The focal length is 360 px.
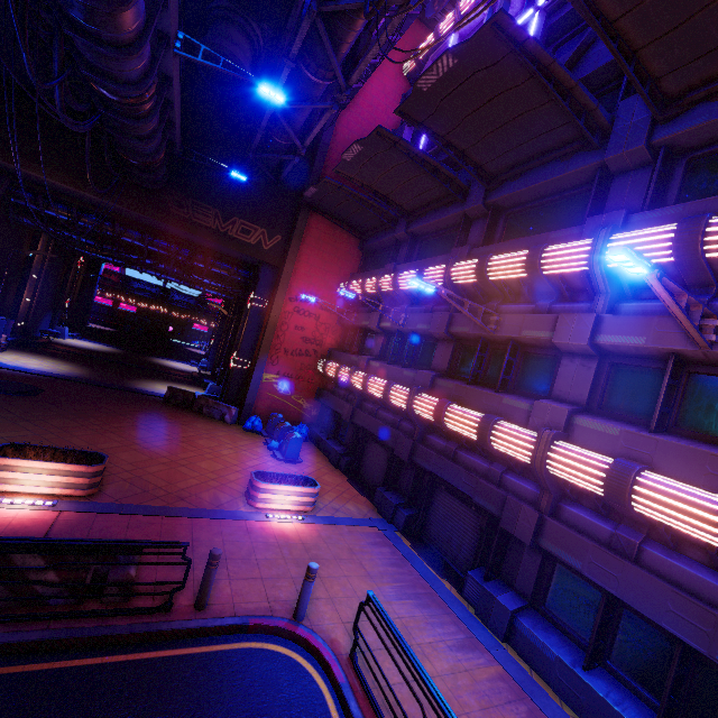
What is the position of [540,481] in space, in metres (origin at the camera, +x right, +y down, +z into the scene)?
(4.11, 2.79, 8.15)

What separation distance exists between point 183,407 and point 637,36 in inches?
859

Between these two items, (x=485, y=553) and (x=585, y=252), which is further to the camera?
(x=485, y=553)

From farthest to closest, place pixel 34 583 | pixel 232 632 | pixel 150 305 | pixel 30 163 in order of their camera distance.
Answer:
pixel 150 305 > pixel 30 163 > pixel 232 632 > pixel 34 583

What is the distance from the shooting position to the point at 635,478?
6.33 meters

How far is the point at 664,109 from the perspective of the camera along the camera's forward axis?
307 inches

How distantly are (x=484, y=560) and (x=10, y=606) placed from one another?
9800mm

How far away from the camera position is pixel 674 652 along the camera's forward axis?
19.2 feet

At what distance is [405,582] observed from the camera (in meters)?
9.30

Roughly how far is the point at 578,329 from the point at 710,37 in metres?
5.62

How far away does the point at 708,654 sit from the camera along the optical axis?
542cm

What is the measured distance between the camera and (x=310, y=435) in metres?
20.9

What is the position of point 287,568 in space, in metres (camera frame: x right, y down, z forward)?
(-1.69, 4.95, 8.50)

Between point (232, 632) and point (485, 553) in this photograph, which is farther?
point (485, 553)

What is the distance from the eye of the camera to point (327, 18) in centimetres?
1018

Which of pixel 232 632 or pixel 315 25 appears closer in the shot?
pixel 232 632

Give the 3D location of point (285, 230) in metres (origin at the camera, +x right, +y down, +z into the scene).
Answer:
(-4.41, -7.71, 21.55)

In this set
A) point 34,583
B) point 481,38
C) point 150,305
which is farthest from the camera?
point 150,305

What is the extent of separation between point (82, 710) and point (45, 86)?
39.7 feet

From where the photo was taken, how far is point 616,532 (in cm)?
698

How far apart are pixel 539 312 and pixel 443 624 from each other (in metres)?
8.02

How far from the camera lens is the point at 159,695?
5.12m

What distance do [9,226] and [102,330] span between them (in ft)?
91.0
